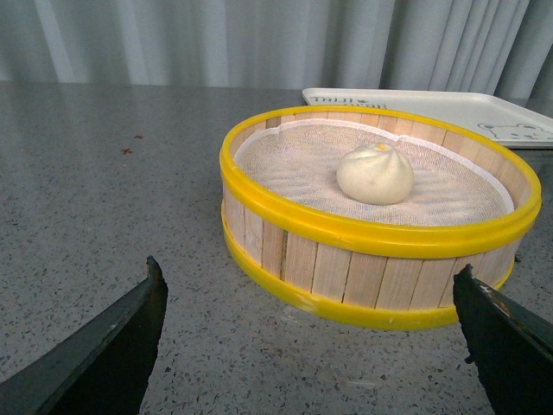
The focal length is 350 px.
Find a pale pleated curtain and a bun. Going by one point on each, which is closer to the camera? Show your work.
Pale pleated curtain: pixel (259, 42), depth ~ 68.5 cm
Bun: pixel (375, 173), depth ~ 25.0 cm
Comparison: 25.0 < 68.5
Closer to the camera: bun
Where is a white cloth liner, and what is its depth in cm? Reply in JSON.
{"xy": [285, 164], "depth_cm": 30.9}
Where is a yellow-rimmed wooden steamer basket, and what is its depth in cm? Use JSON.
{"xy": [346, 263], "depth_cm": 17.7}
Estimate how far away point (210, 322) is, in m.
0.20
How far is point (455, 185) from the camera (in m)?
0.29
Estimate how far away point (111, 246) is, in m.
0.25
